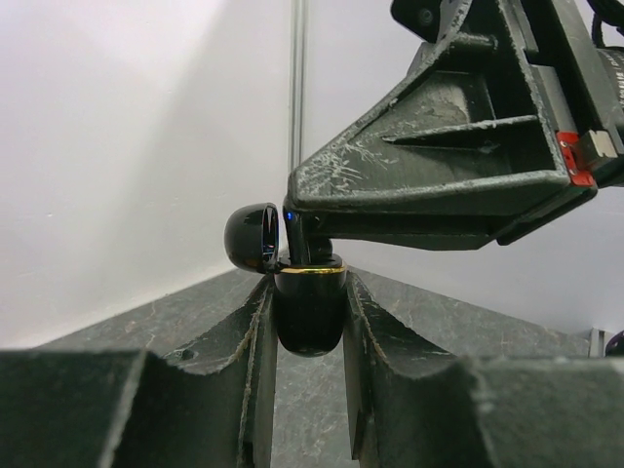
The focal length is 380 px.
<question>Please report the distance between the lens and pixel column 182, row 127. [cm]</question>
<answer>about 75.7cm</answer>
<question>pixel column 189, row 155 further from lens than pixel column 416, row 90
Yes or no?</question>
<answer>yes</answer>
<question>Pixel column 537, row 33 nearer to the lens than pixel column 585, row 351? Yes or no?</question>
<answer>yes</answer>
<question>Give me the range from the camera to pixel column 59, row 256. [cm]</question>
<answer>about 62.7cm</answer>
